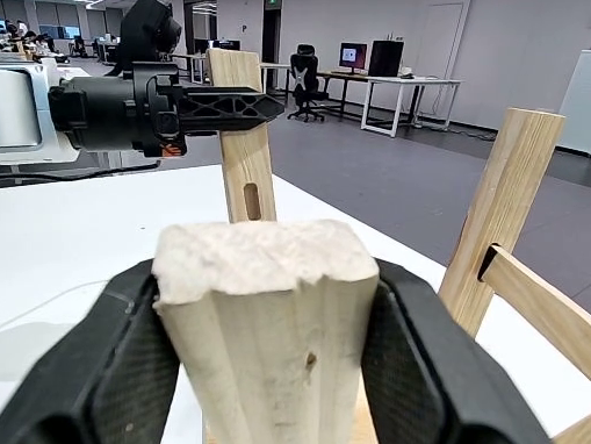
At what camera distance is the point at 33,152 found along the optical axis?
21.4cm

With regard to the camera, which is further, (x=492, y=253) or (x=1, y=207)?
(x=1, y=207)

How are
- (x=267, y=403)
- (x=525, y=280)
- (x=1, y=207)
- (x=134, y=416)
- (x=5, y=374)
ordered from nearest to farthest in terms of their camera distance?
(x=134, y=416) → (x=267, y=403) → (x=525, y=280) → (x=5, y=374) → (x=1, y=207)

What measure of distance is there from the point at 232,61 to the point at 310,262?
216mm

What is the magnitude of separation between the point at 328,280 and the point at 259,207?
188mm

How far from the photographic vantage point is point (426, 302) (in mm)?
68

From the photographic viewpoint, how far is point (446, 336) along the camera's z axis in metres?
0.062

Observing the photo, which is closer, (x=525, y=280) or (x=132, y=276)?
(x=132, y=276)

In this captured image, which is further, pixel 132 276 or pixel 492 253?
pixel 492 253

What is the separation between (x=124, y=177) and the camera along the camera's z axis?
74.7 cm

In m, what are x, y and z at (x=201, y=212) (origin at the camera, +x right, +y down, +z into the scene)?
(-0.169, -0.017, 0.622)

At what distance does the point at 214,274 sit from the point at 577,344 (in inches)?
8.49

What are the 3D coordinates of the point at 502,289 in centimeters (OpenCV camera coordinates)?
(13.7, 4.5, 24.2)

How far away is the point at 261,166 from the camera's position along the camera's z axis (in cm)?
25.2

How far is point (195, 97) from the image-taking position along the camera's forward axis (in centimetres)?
22.7

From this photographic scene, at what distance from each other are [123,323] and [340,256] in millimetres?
45

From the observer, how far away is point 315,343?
78 mm

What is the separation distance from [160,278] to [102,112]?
0.629 ft

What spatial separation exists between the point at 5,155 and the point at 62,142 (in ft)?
0.108

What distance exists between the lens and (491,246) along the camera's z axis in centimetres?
25.1

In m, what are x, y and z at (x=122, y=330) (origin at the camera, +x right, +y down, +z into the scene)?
(-0.029, 0.018, 0.058)

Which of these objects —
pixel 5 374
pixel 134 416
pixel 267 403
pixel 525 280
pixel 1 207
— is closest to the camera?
pixel 134 416

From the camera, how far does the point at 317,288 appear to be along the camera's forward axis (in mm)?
71
